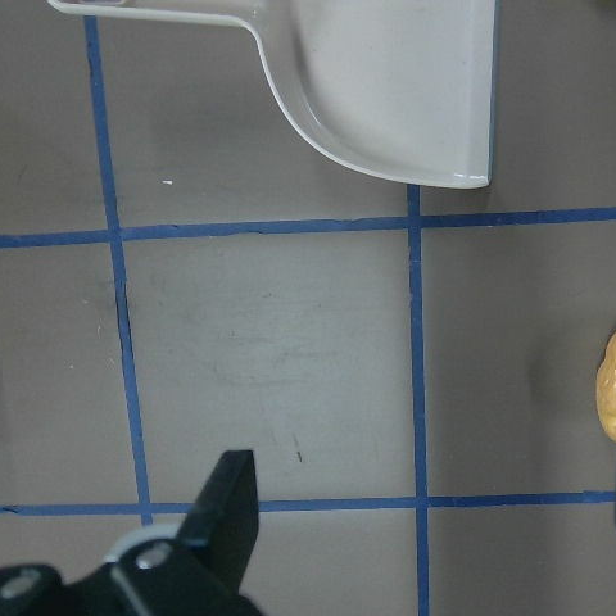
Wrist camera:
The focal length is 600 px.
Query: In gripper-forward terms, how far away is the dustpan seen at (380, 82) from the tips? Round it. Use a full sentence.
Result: The dustpan seen at (380, 82) lies ahead of the gripper tips, along the gripper axis, by 13 in.
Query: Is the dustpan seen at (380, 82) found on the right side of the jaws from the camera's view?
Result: no
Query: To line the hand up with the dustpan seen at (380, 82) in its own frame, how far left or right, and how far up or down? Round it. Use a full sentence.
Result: The sideways and vertical offset from the gripper's axis to the dustpan seen at (380, 82) is 1 in to the left and 6 in up.
